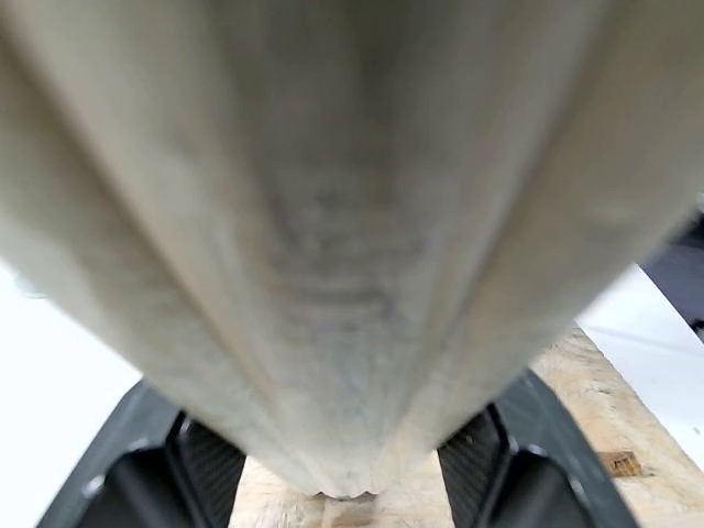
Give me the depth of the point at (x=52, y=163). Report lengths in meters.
0.035 m
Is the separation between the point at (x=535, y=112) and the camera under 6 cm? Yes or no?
Yes
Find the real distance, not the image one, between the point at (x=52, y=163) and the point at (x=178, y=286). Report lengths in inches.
0.7 in
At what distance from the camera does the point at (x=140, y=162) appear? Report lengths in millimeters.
35 mm
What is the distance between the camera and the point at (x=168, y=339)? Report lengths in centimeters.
4.9 cm
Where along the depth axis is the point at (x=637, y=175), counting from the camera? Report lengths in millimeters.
36 mm
